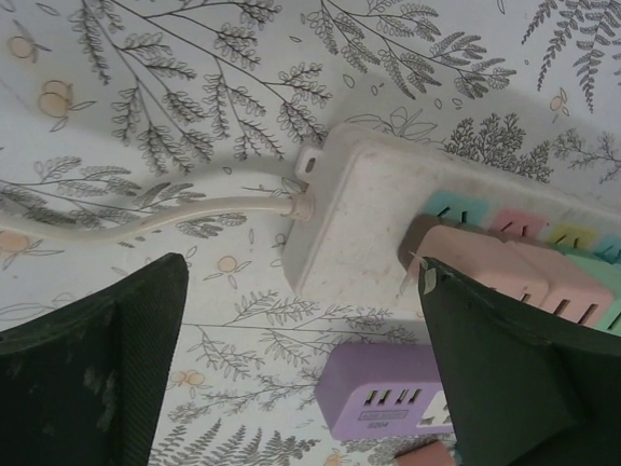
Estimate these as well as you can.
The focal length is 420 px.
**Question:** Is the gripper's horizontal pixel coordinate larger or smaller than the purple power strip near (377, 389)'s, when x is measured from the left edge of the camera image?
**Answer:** smaller

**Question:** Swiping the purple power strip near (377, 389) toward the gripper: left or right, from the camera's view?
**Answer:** left

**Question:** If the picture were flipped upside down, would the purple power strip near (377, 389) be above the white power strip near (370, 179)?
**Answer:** yes

